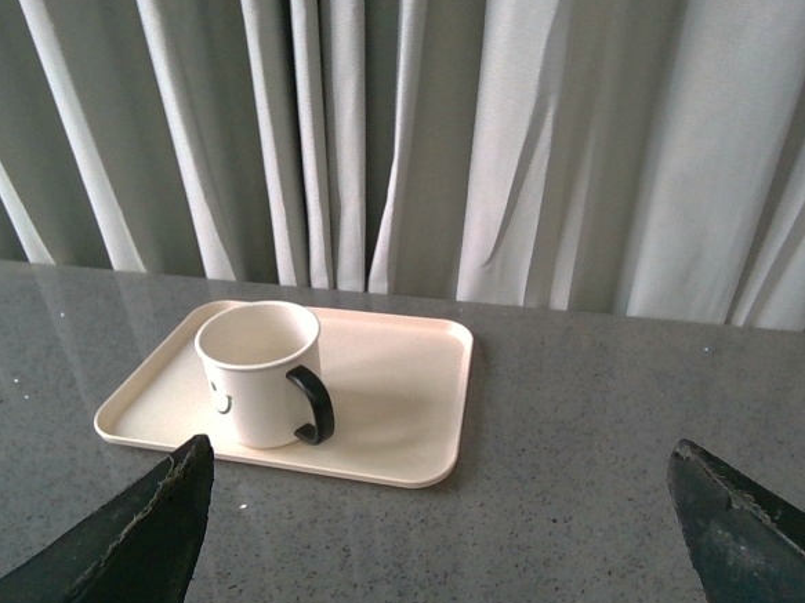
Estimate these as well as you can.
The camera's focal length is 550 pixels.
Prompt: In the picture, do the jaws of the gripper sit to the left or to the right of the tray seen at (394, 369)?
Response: right

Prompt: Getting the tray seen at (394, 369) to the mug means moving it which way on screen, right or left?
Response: left

